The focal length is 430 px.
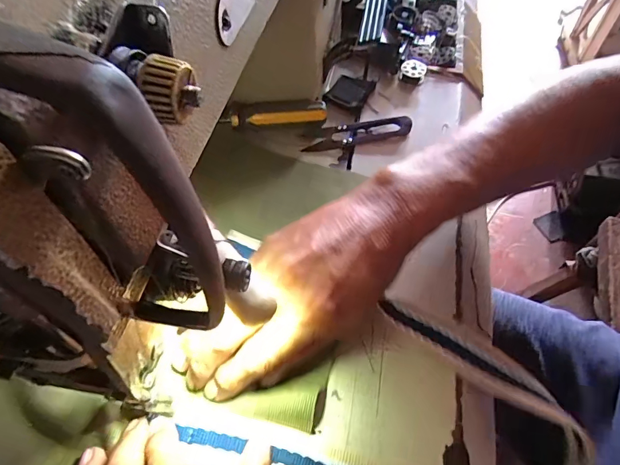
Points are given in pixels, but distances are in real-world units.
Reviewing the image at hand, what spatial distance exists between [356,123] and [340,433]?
0.26 m

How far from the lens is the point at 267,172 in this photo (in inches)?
14.42

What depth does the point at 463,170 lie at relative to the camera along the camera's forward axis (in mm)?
267

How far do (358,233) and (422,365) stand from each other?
0.10 meters

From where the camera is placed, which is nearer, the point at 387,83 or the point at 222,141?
the point at 222,141

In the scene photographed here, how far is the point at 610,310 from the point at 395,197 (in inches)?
21.59

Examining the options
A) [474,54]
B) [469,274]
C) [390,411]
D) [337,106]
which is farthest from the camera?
[474,54]

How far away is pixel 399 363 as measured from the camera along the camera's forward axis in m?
0.27

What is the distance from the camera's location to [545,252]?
1225 millimetres

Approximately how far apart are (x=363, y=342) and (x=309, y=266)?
81mm

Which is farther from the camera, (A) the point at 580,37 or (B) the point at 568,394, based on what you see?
(A) the point at 580,37

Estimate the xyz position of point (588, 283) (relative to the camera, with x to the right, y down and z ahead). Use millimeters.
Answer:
(541, 99, 794)

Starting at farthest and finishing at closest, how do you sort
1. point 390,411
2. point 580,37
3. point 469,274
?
point 580,37 → point 469,274 → point 390,411

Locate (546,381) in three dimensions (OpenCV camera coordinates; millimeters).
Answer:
(233, 146, 404)

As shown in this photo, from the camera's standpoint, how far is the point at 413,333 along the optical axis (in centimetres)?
27.9

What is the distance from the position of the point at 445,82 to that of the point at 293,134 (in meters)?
0.17

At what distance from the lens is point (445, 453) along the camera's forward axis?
0.24 metres

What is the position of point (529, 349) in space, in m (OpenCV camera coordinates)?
(0.228, 0.120, 0.427)

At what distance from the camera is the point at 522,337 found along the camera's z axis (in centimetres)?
43.7

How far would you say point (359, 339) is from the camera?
0.906 ft

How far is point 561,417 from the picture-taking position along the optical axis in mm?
251

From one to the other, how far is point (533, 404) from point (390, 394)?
0.293 ft

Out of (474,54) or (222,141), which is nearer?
(222,141)
